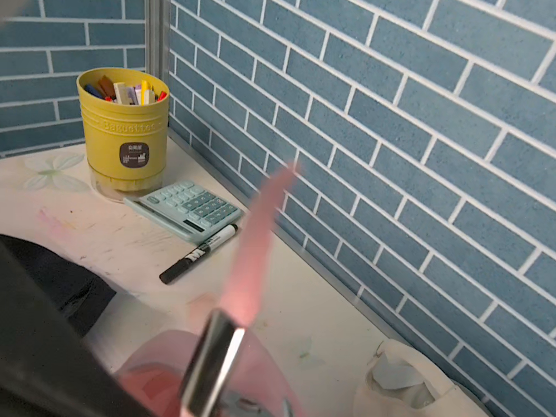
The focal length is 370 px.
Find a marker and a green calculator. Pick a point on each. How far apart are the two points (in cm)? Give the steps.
Marker: at (217, 240), depth ≈ 57.8 cm
Green calculator: at (180, 207), depth ≈ 59.2 cm
Offset in the image plane ≈ 7.8 cm
Depth offset = 59.2 - 57.8 = 1.4 cm
Distance = √(offset in the image plane² + depth offset²) = √(7.8² + 1.4²) = 7.9 cm
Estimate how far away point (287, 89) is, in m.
0.57
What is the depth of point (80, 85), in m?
0.53
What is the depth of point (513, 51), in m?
0.36
